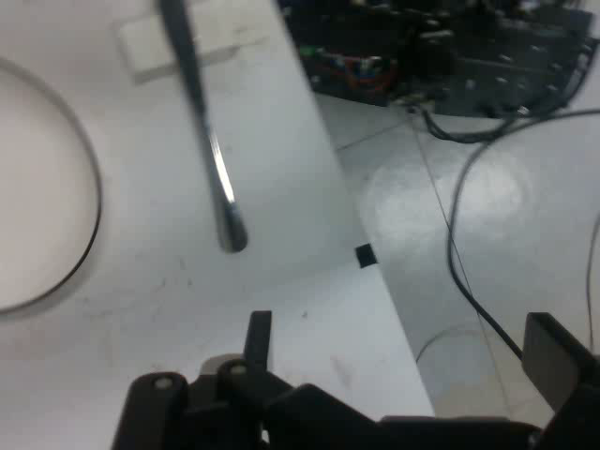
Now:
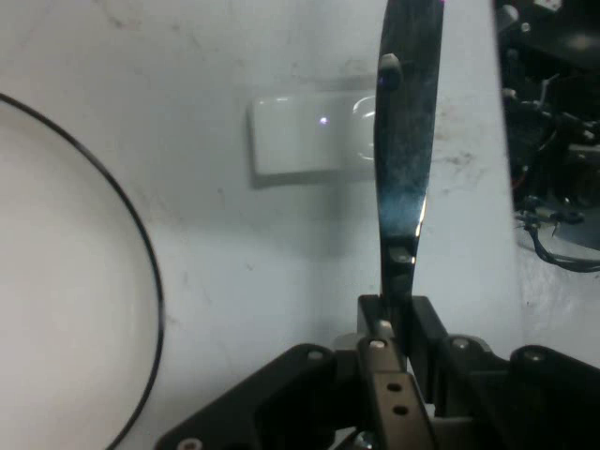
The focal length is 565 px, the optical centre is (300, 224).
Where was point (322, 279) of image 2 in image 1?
[194, 135]
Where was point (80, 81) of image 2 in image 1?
[12, 38]
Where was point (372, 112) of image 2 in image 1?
[193, 20]
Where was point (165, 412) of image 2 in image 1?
[118, 239]
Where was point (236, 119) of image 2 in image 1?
[113, 42]
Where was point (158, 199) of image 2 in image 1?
[78, 103]
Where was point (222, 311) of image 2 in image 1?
[137, 168]
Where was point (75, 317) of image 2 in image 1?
[46, 188]
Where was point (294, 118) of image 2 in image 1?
[146, 33]
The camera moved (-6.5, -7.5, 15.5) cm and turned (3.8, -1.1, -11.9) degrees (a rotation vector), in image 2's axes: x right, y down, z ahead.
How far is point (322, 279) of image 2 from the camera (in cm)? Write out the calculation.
Same point in image 1: (194, 135)
Lens distortion: small
Without the rotation = (194, 135) rotated by (-3.8, 1.1, 11.9) degrees = (223, 155)
Shift in y = 155 - 279 = -124 px
Pixels from centre = 155 - 224 = -69 px
Depth = (focal length · move down - pixels from centre · move ahead) / shift = (565 · (-7.5) - (-69) · 15.5) / (-124) = (-4237.5 - (-1069.5)) / (-124) = -3168 / (-124) = 25.5 cm
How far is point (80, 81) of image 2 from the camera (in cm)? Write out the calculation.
Same point in image 1: (12, 38)
Lens distortion: small
Without the rotation = (12, 38) rotated by (-3.8, 1.1, 11.9) degrees = (71, 28)
Shift in y = 28 - 81 = -53 px
Pixels from centre = 28 - 224 = -196 px
Depth = (focal length · move down - pixels from centre · move ahead) / shift = (565 · (-7.5) - (-196) · 15.5) / (-53) = (-4237.5 - (-3038)) / (-53) = -1199.5 / (-53) = 22.6 cm
